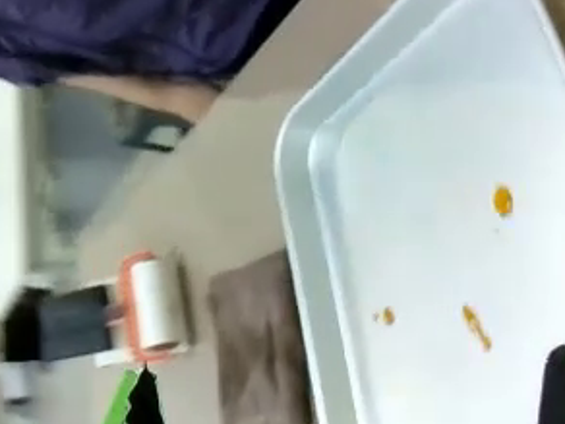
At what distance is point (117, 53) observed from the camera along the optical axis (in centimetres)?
71.2

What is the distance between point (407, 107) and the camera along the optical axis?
486 millimetres

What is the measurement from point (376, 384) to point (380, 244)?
0.343ft

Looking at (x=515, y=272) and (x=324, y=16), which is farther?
(x=324, y=16)

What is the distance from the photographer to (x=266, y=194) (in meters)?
0.659

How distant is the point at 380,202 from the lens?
51.6 centimetres

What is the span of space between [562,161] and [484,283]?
0.093 meters

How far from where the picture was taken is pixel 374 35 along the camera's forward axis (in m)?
0.488

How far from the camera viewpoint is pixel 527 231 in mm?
397

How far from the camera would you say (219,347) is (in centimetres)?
73.0

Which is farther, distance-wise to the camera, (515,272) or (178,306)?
(178,306)

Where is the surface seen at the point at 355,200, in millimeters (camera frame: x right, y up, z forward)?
(56, 9, 540)

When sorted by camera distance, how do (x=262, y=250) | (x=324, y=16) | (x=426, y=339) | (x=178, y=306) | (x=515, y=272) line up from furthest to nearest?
(x=178, y=306) > (x=262, y=250) > (x=324, y=16) > (x=426, y=339) > (x=515, y=272)

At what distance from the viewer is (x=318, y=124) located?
575mm

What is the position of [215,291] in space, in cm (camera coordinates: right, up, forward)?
(-6.9, -8.4, 73.4)

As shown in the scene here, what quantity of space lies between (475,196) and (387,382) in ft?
0.519

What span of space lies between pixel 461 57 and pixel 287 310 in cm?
28.1

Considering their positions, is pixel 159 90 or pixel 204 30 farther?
pixel 159 90

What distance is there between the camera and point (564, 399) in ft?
0.366

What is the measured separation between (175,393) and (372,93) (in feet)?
1.615

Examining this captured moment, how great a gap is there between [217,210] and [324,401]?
11.03 inches

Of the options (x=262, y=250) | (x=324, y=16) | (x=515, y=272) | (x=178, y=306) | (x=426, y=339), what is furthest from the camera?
(x=178, y=306)

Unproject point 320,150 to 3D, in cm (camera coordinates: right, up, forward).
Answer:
(3.1, 5.0, 57.7)
